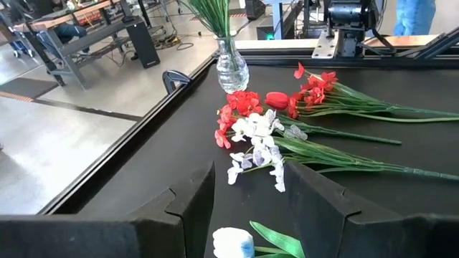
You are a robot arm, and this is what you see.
**Suppose the white bloom @ <233, 240> and the red bloom @ <298, 72> were aligned directly in front of the lens, one behind the other. Which would hide the other, the red bloom @ <298, 72> or the white bloom @ <233, 240>?**
the white bloom

**Rebuilding this photo as paper cutout layers, should the white bloom @ <233, 240> be placed in front of the red bloom @ <298, 72>?**
yes

